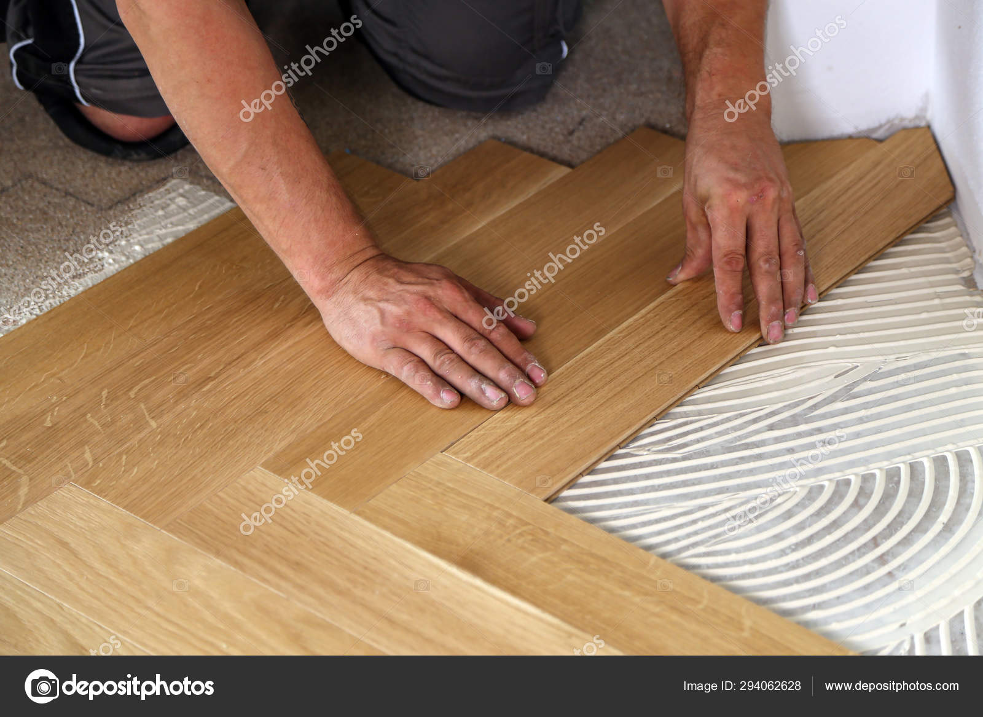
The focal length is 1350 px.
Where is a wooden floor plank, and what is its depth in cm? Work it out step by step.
Position in the image: (553, 307)
Endpoints: (282, 474), (867, 140)
Size in the image = √((867 - 282)² + (474 - 140)²) = 674 px
Physical size ≈ 50.0 cm
Distance from the camera = focal length × physical size / size in the image = 1350 × 50.0 / 674 = 100.1 cm
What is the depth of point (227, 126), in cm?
90.5
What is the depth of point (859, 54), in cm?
109.7
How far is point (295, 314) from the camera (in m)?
0.97
